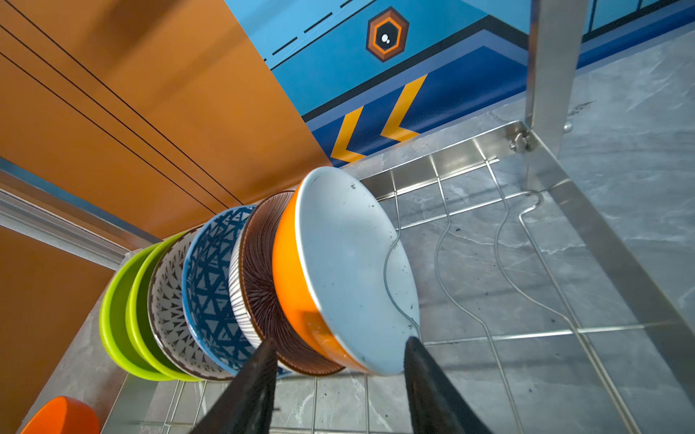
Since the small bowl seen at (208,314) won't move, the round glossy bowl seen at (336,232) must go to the left in the image to meet it.
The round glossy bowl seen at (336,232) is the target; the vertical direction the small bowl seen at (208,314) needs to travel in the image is up.
